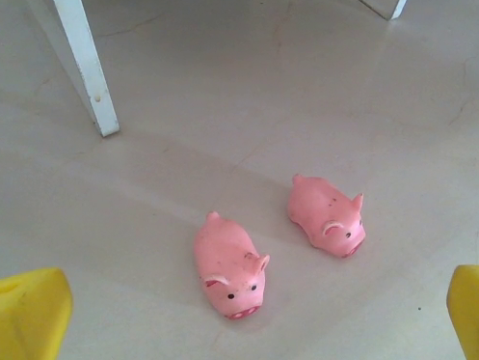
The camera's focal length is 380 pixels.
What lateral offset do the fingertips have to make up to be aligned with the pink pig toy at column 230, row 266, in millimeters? 12 millimeters to the left.
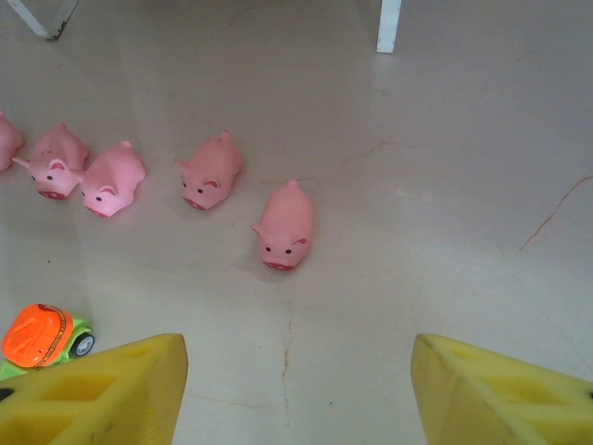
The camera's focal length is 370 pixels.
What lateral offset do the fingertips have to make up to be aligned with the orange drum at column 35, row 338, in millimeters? 132 millimeters to the left.
